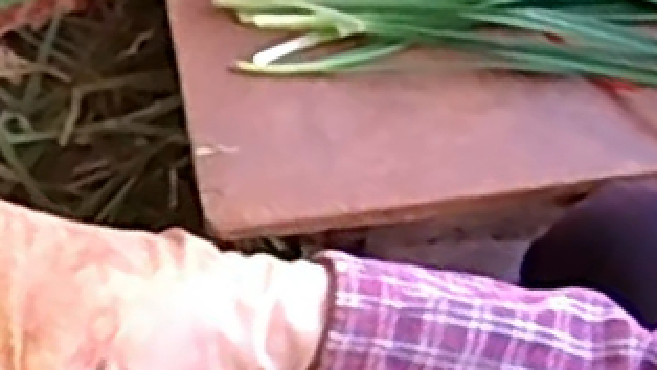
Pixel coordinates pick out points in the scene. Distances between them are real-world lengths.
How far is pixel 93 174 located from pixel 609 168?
324 mm

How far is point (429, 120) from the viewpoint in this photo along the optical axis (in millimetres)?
650

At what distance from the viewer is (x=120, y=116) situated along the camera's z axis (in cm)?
78.8

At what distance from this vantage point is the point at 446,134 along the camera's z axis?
25.33 inches

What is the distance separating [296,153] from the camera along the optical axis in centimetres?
62.9

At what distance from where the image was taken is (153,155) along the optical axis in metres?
0.797

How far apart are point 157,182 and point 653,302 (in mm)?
344

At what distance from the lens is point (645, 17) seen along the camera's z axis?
68.9 cm

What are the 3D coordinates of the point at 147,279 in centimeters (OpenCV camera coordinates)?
(-4.4, 2.3, 31.2)

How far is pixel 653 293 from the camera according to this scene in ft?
1.888

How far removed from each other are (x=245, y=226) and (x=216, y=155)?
1.83 inches

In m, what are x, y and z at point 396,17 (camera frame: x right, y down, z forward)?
(0.036, -0.088, 0.665)

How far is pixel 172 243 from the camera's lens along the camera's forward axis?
32.5 cm

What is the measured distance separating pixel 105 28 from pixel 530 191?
0.318m

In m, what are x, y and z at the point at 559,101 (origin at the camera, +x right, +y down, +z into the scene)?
(0.120, -0.043, 0.658)

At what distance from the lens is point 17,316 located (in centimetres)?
29.6

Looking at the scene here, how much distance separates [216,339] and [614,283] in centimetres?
30.6
